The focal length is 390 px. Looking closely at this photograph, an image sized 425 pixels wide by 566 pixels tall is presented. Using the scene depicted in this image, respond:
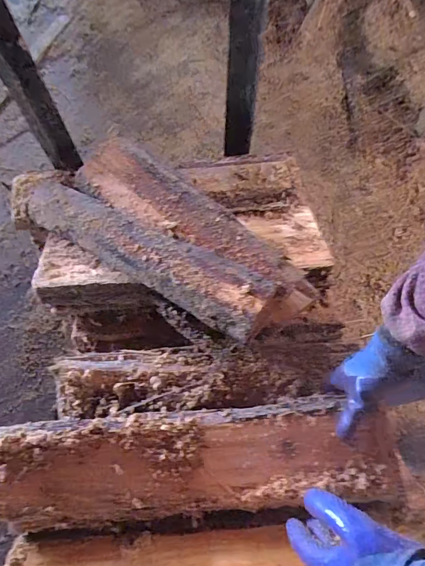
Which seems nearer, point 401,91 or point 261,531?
point 261,531

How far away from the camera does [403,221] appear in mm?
1268

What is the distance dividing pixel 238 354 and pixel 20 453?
0.320 meters

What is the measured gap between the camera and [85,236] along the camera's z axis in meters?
0.685

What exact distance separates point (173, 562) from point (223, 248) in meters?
0.433

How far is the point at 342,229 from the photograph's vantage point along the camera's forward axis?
4.124 feet

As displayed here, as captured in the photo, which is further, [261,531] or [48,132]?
[48,132]

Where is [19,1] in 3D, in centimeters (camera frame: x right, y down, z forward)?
(-76.7, -111.2, 160.4)

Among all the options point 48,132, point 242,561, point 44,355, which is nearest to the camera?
point 242,561

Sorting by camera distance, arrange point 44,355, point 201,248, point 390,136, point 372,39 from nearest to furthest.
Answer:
point 201,248
point 44,355
point 390,136
point 372,39

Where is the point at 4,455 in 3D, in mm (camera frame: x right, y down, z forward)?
(-256, 214, 464)

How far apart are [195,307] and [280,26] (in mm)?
1539

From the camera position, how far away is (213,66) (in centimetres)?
155.0

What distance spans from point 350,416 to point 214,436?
169 mm

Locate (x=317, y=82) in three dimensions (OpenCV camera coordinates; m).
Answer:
(0.393, -0.752, 1.529)

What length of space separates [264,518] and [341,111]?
55.72 inches

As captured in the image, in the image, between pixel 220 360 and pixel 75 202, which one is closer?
pixel 220 360

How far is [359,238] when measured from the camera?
48.95 inches

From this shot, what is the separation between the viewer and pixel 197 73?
153.6 centimetres

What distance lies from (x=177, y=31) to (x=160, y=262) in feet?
4.606

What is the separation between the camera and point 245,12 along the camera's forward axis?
0.673 metres

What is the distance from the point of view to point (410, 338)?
410mm

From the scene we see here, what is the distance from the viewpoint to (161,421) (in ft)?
1.591
